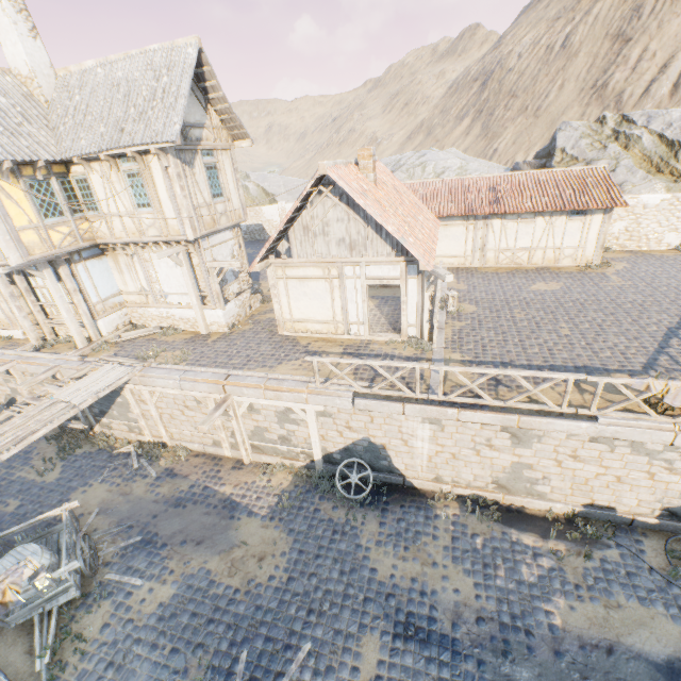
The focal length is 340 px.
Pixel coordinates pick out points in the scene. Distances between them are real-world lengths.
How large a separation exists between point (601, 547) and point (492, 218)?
1502cm

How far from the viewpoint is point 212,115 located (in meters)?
13.2

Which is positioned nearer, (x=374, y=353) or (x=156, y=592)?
(x=156, y=592)

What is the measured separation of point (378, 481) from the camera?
36.1 feet

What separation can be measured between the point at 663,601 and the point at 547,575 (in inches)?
90.3

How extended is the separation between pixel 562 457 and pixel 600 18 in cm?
6555

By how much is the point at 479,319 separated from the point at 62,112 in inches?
684

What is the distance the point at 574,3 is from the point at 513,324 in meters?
71.3

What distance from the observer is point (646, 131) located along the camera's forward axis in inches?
858

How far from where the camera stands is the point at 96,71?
486 inches

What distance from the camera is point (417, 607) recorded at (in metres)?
7.96

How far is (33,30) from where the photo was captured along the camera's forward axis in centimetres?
1221

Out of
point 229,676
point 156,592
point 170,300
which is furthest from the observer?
point 170,300

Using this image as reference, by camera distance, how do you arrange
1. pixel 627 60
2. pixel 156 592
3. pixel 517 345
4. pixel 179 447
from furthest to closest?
pixel 627 60, pixel 179 447, pixel 517 345, pixel 156 592

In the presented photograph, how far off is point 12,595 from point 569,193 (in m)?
23.8

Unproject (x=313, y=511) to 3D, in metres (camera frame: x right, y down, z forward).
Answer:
(-0.83, 5.21, 10.39)

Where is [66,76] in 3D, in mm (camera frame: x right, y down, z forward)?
(-10310, -9950, 12812)

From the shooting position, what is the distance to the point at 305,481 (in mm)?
11391

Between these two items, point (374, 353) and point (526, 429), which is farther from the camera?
point (374, 353)

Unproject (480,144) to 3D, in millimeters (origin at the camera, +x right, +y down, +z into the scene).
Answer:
(20932, -29369, 50938)

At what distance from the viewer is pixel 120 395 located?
12.9 metres

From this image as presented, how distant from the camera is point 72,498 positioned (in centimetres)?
1164

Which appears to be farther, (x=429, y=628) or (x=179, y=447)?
(x=179, y=447)
